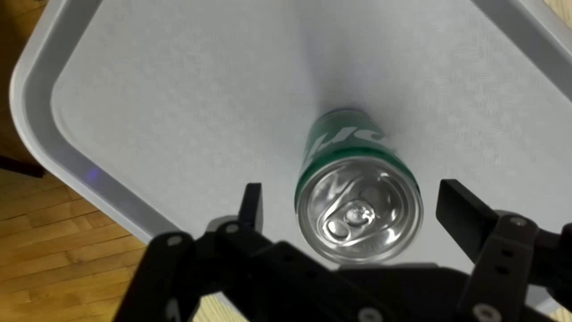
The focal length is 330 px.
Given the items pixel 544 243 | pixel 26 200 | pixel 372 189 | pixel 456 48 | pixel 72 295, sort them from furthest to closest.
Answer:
pixel 72 295
pixel 26 200
pixel 456 48
pixel 372 189
pixel 544 243

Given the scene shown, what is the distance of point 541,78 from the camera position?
0.213 metres

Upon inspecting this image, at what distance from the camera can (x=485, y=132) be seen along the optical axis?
22.7 cm

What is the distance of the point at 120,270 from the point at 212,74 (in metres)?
1.228

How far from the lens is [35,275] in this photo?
1263mm

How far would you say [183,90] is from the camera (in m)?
0.239

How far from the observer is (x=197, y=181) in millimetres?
260

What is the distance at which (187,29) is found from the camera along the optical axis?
22.6 centimetres

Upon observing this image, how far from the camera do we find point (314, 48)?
0.221 meters

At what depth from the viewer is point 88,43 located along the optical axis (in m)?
0.237

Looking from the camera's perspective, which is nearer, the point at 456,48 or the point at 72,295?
the point at 456,48

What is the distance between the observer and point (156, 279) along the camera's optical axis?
0.088 metres

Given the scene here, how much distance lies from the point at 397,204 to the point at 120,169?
8.74 inches

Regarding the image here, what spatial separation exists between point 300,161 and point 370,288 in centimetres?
16.4

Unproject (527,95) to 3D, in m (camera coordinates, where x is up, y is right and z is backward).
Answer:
(0.041, 0.158, -0.217)

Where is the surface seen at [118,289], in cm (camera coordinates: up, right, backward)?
(-50.2, -64.8, -123.8)

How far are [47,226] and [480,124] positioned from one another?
1.424 m

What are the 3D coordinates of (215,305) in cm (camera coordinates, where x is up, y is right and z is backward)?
(-13.5, -6.7, -29.7)

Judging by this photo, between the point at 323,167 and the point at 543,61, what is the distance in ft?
0.568

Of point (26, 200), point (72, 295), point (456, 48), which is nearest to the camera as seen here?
point (456, 48)

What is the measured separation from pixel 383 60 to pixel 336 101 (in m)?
0.041

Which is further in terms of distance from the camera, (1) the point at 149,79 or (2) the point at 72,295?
(2) the point at 72,295

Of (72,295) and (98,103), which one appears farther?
(72,295)
